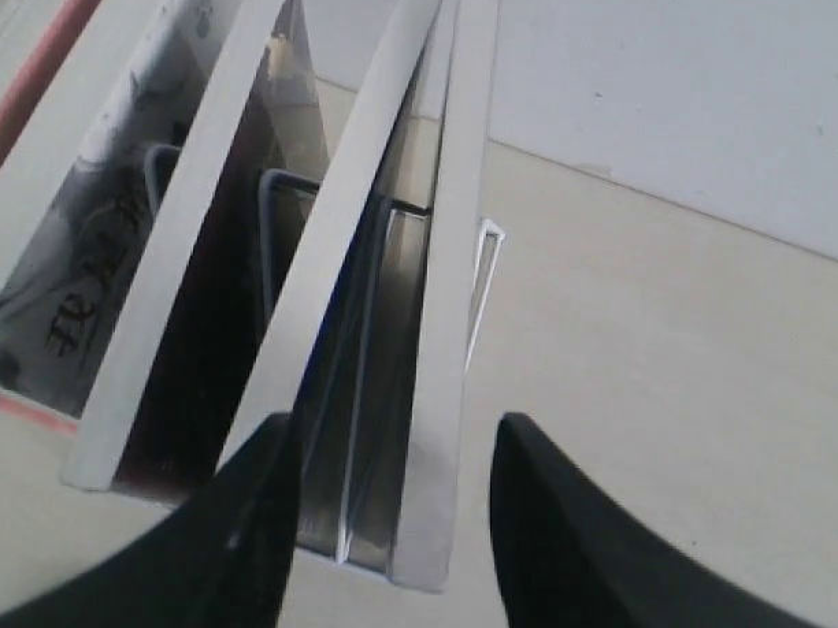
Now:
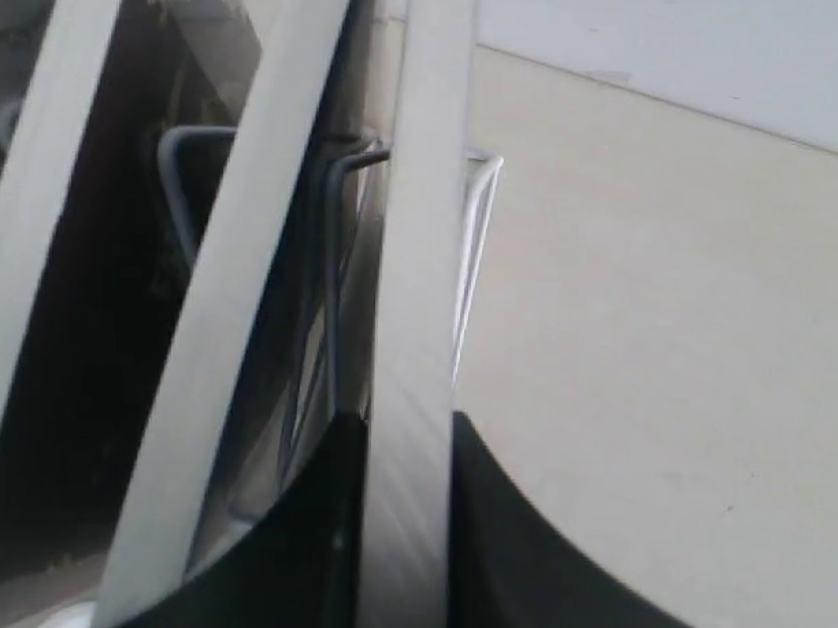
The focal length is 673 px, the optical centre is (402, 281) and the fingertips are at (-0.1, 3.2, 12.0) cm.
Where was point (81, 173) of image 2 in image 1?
[216, 203]
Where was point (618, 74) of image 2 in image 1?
[602, 167]
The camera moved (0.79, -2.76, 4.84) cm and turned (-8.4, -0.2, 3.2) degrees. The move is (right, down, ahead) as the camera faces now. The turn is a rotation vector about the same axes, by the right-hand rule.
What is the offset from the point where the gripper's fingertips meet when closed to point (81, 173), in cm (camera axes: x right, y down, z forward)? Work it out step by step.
In image 1: (216, 203)
Lens distortion: small
Without the rotation = (216, 203) rotated by (8.4, 0.2, -3.2) degrees = (207, 112)
Parallax in x = 207 − 81 = 126 px
Pixels from centre = 207 − 402 = -195 px
Depth = (focal length × move right − pixels from centre × move ahead) ÷ parallax = (673 × 0.79 − (-195) × 4.84) ÷ 126 = (531.67 − (-943.8)) ÷ 126 = 1475.47 ÷ 126 = 11.7 cm
Right of the camera = (x − centre x) × depth ÷ focal length = (81 − 402) × 11.7 ÷ 673 = -5.6 cm
Down from the camera = (y − centre y) × depth ÷ focal length = (173 − 281) × 11.7 ÷ 673 = -1.9 cm
From the fingertips = (right, down, depth) − fingertips = (-5.6, -1.9, 11.7) − (-0.1, 3.2, 12.0) = (-5.5, -5.1, -0.3) cm
Between the fingers? no
